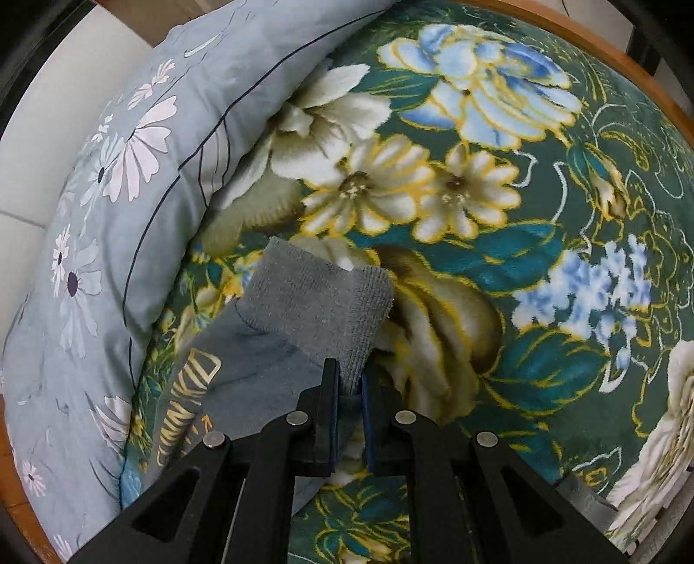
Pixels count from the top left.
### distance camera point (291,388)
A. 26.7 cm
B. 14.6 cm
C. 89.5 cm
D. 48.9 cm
B

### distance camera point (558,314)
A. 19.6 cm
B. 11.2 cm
B

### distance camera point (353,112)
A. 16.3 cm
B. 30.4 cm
A

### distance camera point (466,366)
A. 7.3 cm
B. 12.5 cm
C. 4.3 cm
B

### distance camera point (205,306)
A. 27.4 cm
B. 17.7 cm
B

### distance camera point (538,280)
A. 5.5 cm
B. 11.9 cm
B

